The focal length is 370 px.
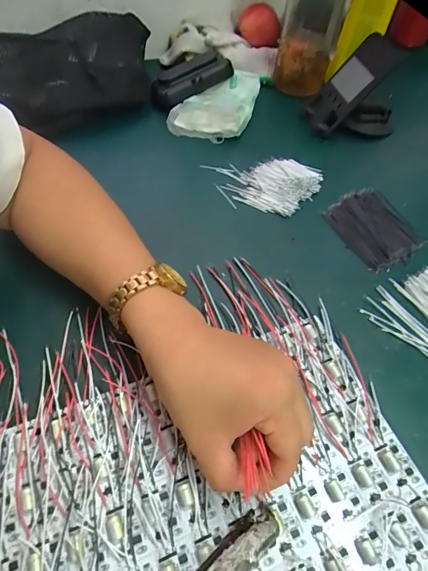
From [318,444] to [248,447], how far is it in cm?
6.7

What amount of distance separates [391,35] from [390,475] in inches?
26.10

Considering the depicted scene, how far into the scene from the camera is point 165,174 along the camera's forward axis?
446mm

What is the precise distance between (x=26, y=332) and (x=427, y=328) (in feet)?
1.085

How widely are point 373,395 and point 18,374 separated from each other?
0.868 feet

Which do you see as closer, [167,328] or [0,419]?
[167,328]

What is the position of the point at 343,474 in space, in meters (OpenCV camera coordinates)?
(0.086, 0.125, 0.243)

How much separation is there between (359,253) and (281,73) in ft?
0.956

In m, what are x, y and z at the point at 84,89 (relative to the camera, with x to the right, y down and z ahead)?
(-0.156, -0.236, 0.442)

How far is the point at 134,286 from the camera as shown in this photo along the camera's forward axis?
0.794 ft

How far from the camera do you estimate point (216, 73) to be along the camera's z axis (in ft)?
1.489

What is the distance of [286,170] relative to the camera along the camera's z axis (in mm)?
403

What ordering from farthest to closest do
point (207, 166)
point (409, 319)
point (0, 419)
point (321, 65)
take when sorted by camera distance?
1. point (321, 65)
2. point (207, 166)
3. point (409, 319)
4. point (0, 419)

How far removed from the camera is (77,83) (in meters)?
0.444

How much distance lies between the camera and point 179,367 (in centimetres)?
20.8

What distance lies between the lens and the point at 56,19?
49.9 cm

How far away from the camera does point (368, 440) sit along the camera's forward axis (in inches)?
10.07

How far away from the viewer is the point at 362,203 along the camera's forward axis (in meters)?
0.392

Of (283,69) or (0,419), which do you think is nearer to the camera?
(0,419)

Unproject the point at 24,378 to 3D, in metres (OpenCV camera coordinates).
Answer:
(-0.139, 0.068, 0.268)

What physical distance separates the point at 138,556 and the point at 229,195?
323 millimetres

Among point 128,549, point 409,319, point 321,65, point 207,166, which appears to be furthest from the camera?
point 321,65

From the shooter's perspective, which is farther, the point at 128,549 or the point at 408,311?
the point at 408,311
